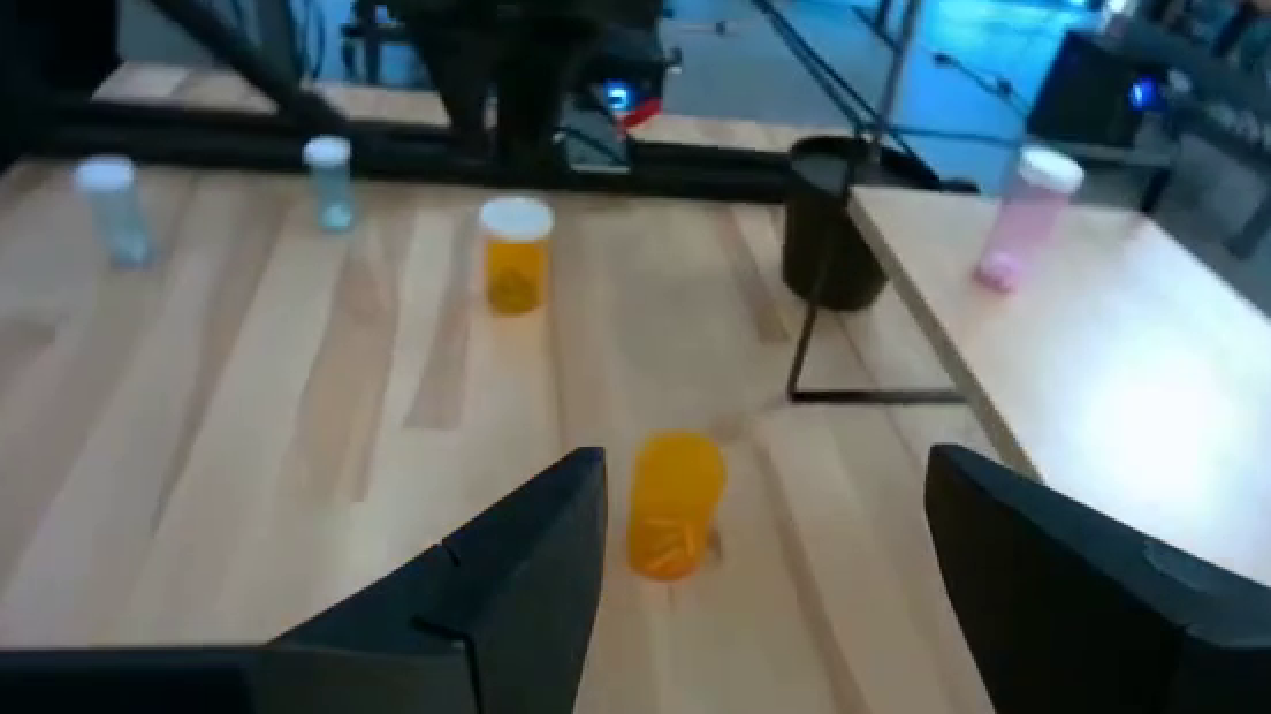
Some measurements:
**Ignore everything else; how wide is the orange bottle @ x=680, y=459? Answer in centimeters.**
About 3.8 cm.

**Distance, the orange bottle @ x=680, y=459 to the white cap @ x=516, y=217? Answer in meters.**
About 0.222 m.

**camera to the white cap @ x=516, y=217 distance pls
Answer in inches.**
About 18.9 in.

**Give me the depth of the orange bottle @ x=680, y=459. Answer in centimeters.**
About 34.6 cm.

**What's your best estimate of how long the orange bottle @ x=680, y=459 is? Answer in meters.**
About 0.074 m.

